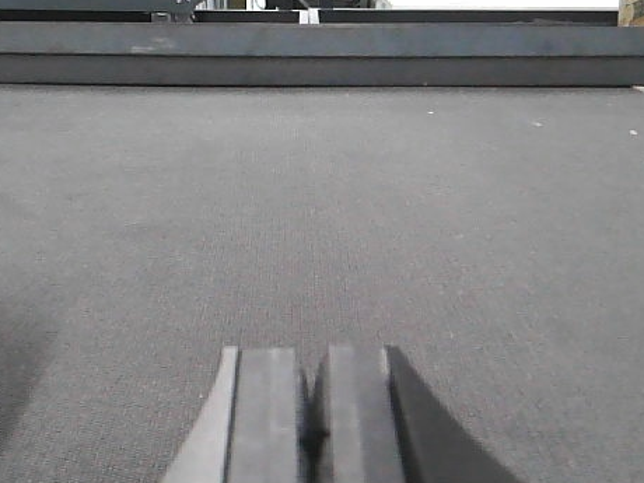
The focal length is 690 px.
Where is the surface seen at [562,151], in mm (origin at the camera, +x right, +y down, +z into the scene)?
(232, -87, 675)

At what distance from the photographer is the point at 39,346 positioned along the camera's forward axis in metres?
0.38

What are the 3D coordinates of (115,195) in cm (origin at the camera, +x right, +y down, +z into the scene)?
(-17.4, -3.9, 58.1)

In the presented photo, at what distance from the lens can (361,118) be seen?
2.605 ft

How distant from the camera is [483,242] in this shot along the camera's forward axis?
19.69 inches

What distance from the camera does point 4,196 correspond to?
0.58 meters

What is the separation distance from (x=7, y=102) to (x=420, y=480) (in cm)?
89.2

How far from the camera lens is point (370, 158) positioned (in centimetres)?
66.2

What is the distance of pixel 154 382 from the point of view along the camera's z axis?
35.1 cm

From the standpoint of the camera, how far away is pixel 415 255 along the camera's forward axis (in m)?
0.48

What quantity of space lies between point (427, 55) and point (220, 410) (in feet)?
2.93

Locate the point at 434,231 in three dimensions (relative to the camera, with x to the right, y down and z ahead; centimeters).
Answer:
(8.4, -0.7, 51.9)

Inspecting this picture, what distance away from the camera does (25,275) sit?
1.498ft

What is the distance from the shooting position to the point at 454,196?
1.885 ft

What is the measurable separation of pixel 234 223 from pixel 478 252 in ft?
0.60

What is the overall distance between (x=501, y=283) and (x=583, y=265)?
65 mm

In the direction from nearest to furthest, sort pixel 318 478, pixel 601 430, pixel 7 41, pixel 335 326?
1. pixel 318 478
2. pixel 601 430
3. pixel 335 326
4. pixel 7 41

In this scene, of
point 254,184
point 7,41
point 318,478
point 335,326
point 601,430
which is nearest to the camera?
point 318,478

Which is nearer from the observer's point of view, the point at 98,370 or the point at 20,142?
the point at 98,370

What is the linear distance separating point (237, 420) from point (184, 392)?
0.26 meters

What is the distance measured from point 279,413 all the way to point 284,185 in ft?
1.69

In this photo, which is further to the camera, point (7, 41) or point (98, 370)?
point (7, 41)
